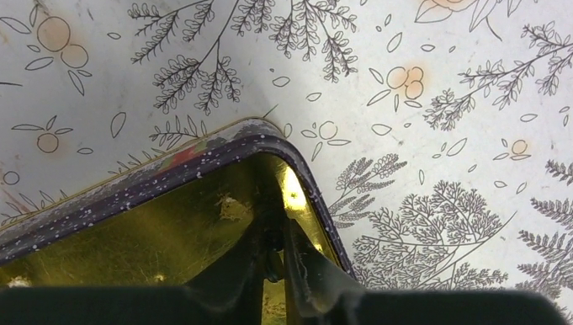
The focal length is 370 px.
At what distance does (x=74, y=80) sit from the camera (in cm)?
14.0

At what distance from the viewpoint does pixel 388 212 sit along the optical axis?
0.573 ft

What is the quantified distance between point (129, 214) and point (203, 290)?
0.09m

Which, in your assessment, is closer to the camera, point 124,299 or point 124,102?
point 124,299

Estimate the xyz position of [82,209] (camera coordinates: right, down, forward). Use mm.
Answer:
(-62, 14, 109)

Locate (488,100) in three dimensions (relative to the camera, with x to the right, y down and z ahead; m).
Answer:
(0.091, -0.028, 0.167)

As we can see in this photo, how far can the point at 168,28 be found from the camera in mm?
141

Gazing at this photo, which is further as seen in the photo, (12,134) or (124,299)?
(12,134)

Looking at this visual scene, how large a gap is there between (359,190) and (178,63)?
9.6 cm

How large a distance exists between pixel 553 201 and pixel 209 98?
0.18 m

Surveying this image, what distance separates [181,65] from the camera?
0.475 feet

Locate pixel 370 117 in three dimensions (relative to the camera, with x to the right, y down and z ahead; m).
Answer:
(0.037, -0.019, 0.161)

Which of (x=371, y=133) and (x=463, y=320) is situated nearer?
(x=463, y=320)

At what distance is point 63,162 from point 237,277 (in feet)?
0.35

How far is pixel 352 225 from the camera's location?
17.4cm

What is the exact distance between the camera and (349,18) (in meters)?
0.15

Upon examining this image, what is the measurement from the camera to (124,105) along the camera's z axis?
0.14m

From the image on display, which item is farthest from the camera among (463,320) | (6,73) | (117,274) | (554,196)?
(554,196)

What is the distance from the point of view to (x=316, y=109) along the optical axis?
0.515 ft

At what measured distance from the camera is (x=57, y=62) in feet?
0.45

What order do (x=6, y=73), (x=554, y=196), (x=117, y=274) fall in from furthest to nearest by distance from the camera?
(x=554, y=196), (x=117, y=274), (x=6, y=73)

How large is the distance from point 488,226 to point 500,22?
9.6cm

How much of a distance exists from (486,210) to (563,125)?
0.05 meters
